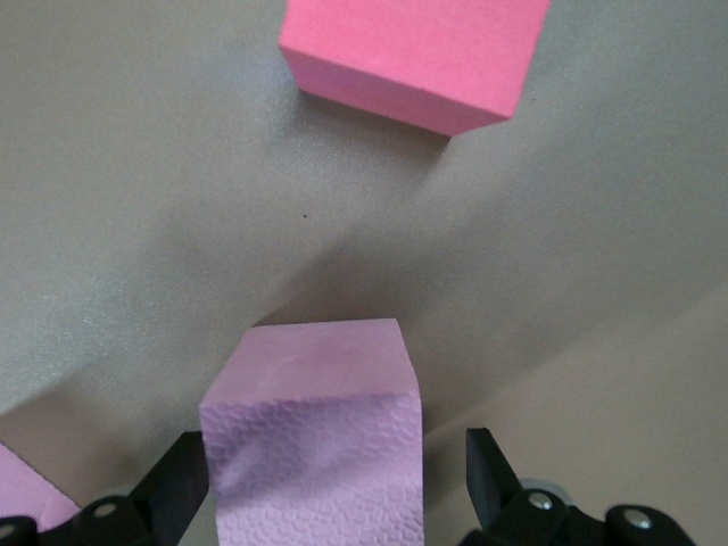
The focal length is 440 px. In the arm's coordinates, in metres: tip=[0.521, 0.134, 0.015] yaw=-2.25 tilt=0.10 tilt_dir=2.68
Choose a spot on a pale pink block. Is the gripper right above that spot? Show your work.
Pale pink block: at (313, 449)
Going straight down, the gripper lands at: (337, 435)
Offset right in the image ≈ -0.005 m
Offset up in the image ≈ 0.023 m (measured parallel to the ground, though from here the point appears below the landing spot)
Image right, in the arm's axes = (cos(yaw), sin(yaw)) = (cos(-2.25), sin(-2.25)) = (-0.628, -0.778)
Image up, in the arm's axes = (-sin(yaw), cos(yaw)) = (0.778, -0.628)
Move = offset right × image right + offset up × image up = -0.005 × (-0.628, -0.778) + 0.023 × (0.778, -0.628) = (0.021, -0.011) m
Target = tip + move = (0.521, 0.134) + (0.021, -0.011) = (0.542, 0.123) m
Distance to move = √(0.021² + (-0.011)²) = 0.024 m
Lined up (within 0.02 m)? 0.024 ≥ 0.02, so no
